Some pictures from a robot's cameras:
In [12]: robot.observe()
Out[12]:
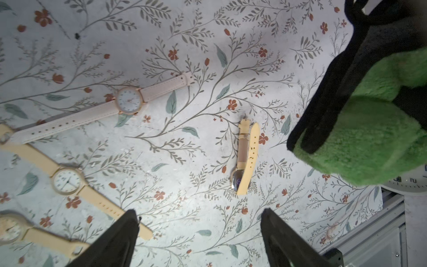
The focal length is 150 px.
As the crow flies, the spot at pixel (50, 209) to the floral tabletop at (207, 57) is 26.0 centimetres.
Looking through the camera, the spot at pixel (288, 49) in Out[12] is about 22.8 centimetres away.
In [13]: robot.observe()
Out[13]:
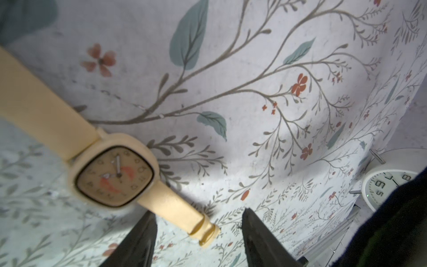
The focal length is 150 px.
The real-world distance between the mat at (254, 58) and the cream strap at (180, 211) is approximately 9.6 centimetres.
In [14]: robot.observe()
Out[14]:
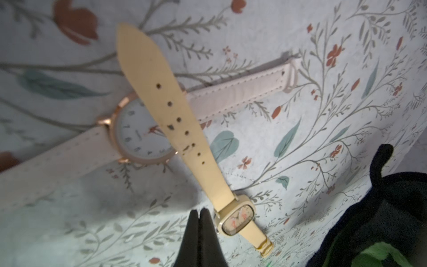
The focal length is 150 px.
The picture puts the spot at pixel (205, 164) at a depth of 8.8 centimetres.
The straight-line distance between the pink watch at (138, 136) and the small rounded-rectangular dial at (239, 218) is 10.1 centimetres.
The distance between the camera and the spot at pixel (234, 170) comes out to 10.5 centimetres.
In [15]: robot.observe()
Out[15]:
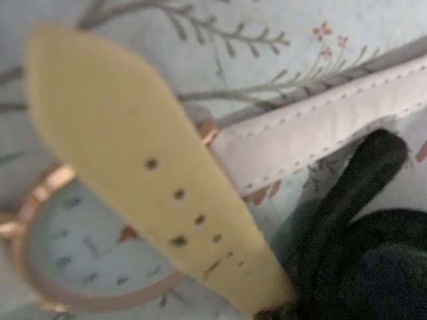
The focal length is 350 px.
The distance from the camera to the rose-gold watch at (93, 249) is 7.0 centimetres.
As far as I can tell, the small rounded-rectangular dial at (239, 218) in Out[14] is 12.0 centimetres from the camera.
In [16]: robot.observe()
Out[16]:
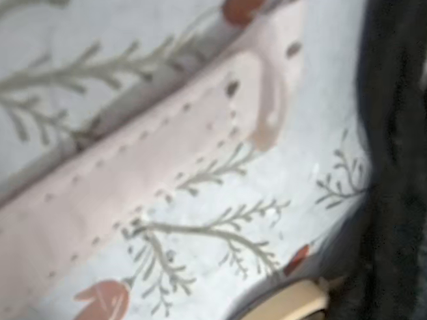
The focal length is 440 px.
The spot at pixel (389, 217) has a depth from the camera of 10.6 centimetres.
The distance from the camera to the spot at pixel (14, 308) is 5.6 centimetres.
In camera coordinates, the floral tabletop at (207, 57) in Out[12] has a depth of 20.0 centimetres.
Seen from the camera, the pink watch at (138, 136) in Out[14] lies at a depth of 6.8 centimetres.
